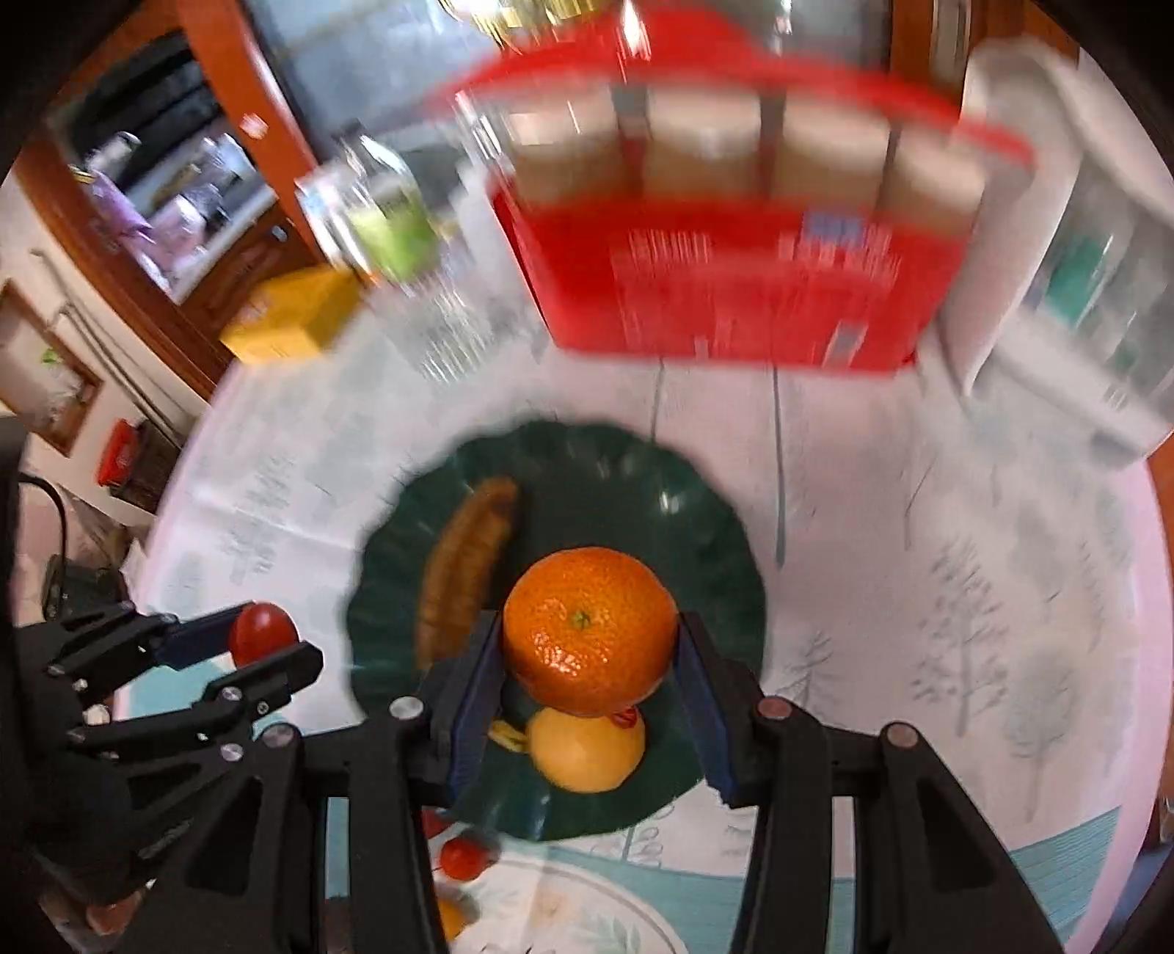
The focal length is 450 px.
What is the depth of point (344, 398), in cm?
35.7
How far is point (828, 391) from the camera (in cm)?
28.3
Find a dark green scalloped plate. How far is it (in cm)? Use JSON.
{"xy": [596, 485], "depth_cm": 26.6}
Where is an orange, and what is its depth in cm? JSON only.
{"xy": [588, 617], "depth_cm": 10.1}
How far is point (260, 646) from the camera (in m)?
0.133
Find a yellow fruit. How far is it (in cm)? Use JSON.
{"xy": [585, 756], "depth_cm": 17.0}
